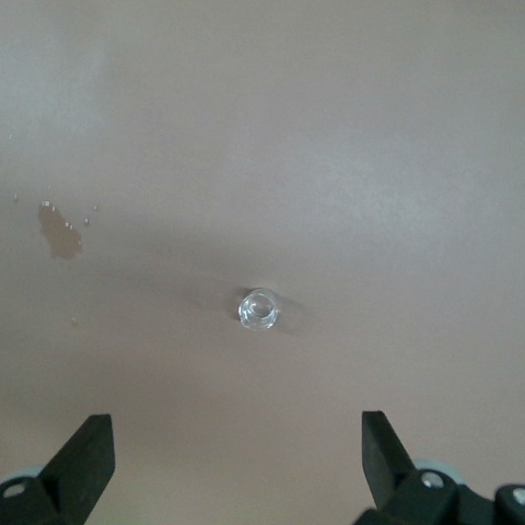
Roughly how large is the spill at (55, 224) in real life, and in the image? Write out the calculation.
Real size ≈ 9.3 cm
Opposite edges: (45, 201), (71, 259)
Size in the image = √((71 − 45)² + (259 − 201)²) = 64 px
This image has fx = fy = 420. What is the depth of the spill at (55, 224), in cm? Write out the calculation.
Distance = focal length × real size ÷ size in the image = 420 × 9.3 ÷ 64 = 61.0 cm
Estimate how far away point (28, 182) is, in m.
0.618
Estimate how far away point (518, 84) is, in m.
0.553
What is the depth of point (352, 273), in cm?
60.1
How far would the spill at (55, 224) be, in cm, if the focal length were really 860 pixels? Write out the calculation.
Distance = focal length × real size ÷ size in the image = 860 × 9.3 ÷ 64 = 125.0 cm
